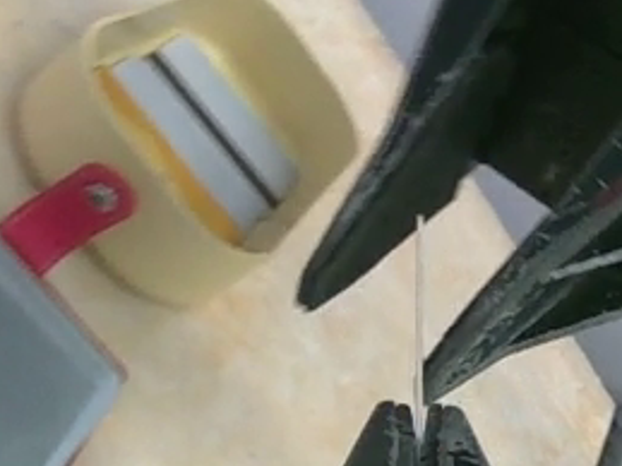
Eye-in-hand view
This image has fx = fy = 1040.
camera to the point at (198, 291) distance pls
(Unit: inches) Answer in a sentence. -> The point at (198, 291) lies at roughly 15.0 in from the camera.
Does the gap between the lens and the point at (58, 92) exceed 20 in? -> No
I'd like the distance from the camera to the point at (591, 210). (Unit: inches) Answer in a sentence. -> The range from the camera to the point at (591, 210) is 8.5 in.
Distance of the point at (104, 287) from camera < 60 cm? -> Yes
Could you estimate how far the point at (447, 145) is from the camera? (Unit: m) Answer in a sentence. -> The z-distance from the camera to the point at (447, 145) is 0.245 m.
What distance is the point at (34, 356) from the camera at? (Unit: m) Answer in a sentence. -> In camera coordinates, the point at (34, 356) has a depth of 0.300 m.
